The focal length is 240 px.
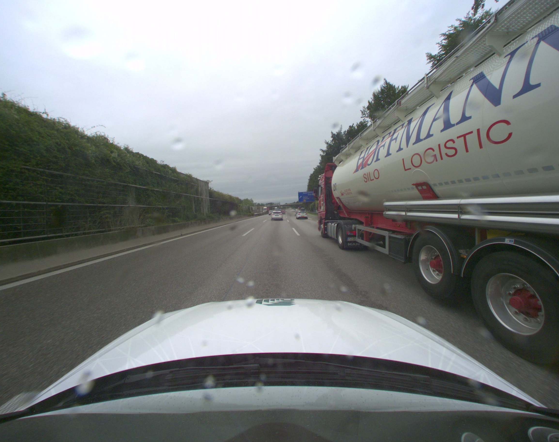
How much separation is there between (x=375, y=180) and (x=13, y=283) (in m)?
8.60

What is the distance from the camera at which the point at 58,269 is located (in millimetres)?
6430

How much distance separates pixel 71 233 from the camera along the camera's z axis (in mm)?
7904

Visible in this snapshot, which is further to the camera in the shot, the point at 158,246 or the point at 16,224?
the point at 158,246

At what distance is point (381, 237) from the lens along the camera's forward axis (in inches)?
261

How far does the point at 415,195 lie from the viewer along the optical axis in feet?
15.1

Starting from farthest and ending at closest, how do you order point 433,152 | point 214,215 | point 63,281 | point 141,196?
point 214,215 → point 141,196 → point 63,281 → point 433,152

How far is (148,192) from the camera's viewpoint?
1278cm

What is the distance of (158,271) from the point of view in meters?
6.05

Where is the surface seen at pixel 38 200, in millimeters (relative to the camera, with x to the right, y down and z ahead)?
(-7276, -617, 6866)

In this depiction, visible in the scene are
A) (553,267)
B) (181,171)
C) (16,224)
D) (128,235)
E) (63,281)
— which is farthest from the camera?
(181,171)

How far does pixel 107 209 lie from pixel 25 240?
3.42 meters

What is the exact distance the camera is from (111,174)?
9.63 meters

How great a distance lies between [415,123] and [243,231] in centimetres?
1424

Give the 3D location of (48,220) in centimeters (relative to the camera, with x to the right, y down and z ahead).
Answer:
(-745, -2, 738)

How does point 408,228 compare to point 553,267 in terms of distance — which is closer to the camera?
point 553,267

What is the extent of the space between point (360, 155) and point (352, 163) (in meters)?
0.73

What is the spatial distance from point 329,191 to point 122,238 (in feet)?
30.8

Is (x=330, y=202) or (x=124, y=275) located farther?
(x=330, y=202)

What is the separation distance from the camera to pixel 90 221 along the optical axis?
9025mm

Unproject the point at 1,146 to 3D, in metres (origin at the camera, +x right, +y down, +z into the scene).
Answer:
(-7.33, -1.94, 5.88)

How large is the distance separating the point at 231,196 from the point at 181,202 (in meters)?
17.4

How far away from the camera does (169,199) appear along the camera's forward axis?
1541cm
